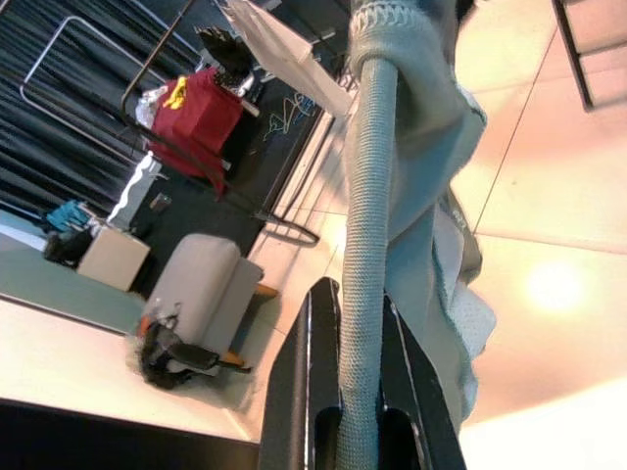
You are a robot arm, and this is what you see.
the spot at column 390, row 90 depth (from camera) (centimeters): 8.1
the spot at column 313, row 308 observed depth (centimeters): 8.3
distance between the spot at column 569, row 39 and the spot at column 597, row 235 (centimeters): 52.0
the spot at column 598, row 115 depth (from camera) (centimeters): 105.1
the spot at column 569, row 39 depth value (centimeters): 102.8
range to the spot at column 597, row 235 (centimeters): 92.4
